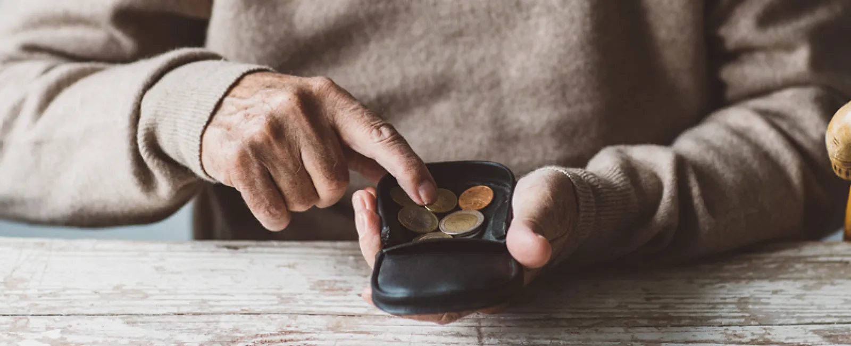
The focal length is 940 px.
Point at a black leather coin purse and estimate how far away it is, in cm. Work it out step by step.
Position in the image: (447, 258)
Endpoints: (387, 311), (513, 175)
Size in the image = sqrt((513 - 387)^2 + (311 - 175)^2) = 185 px
Actual size ≈ 10.8 cm
Distance = focal length * actual size / size in the image = 940 * 10.8 / 185 = 54.9 cm
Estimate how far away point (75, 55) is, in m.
0.80
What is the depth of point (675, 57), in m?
0.80
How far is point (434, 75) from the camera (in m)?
0.79
